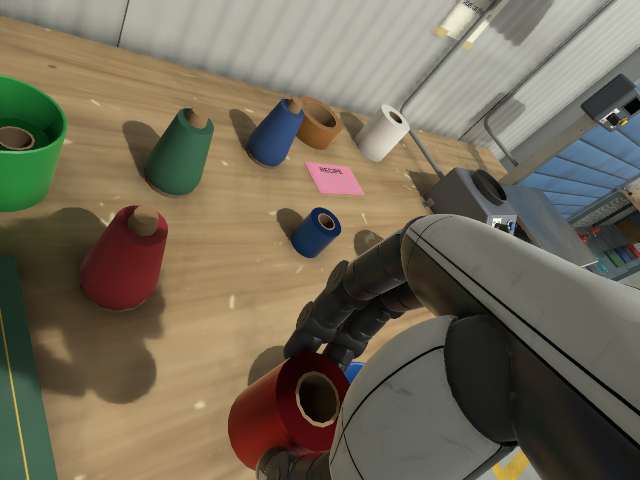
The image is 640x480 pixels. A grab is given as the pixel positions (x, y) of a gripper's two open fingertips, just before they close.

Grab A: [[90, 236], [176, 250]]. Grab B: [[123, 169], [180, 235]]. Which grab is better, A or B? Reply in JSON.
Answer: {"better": "A", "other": "misses"}

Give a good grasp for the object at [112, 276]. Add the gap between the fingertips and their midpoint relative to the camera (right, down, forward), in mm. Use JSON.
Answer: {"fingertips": [[91, 228], [174, 256]], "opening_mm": 70, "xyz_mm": [-163, 3, 334]}

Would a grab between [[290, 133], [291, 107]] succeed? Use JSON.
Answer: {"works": true}

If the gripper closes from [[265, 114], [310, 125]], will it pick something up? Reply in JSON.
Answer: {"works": true}

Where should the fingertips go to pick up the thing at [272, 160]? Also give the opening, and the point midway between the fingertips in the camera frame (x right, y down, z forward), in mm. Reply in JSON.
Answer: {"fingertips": [[269, 101], [301, 134]], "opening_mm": 74, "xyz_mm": [-54, -194, 602]}

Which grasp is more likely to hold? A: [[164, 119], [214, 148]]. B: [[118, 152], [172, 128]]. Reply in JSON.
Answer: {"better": "A", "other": "finger_hits_object"}

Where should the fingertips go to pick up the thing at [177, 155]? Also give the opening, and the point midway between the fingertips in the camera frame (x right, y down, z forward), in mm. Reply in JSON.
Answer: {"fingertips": [[160, 120], [217, 149]], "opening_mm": 70, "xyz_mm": [-156, -125, 453]}

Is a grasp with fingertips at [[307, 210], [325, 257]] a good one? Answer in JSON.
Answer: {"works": true}

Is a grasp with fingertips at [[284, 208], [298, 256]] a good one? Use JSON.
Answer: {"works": false, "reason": "misses"}

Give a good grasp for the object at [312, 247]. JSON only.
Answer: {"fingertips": [[297, 216], [333, 250]]}

